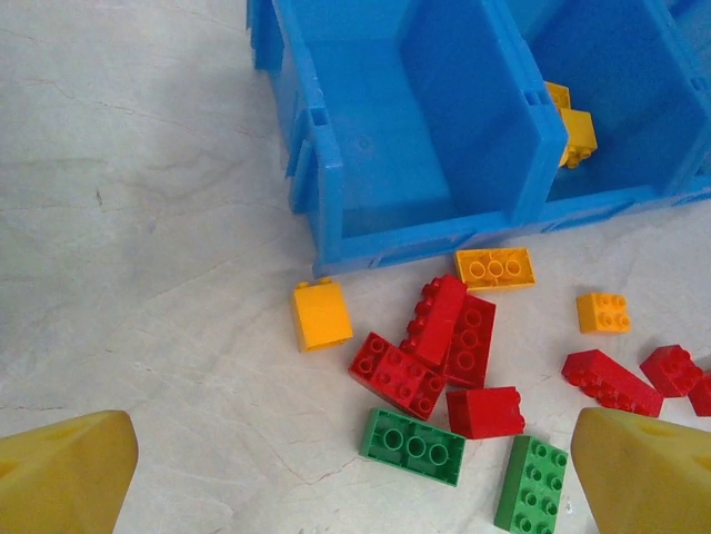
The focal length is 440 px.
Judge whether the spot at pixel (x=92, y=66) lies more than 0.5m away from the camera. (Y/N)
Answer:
N.
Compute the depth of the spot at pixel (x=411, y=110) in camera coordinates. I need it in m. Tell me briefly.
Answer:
The spot at pixel (x=411, y=110) appears at a camera distance of 0.391m.
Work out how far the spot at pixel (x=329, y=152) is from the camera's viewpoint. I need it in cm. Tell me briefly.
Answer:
The range from the camera to the spot at pixel (x=329, y=152) is 23.1cm.
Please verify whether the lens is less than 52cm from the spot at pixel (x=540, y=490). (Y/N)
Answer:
Y.
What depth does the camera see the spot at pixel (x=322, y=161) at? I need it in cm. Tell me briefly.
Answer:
Along the camera's viewing axis, the spot at pixel (x=322, y=161) is 23.0cm out.
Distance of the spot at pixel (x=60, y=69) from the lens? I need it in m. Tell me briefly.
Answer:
The camera is separated from the spot at pixel (x=60, y=69) by 0.330m.
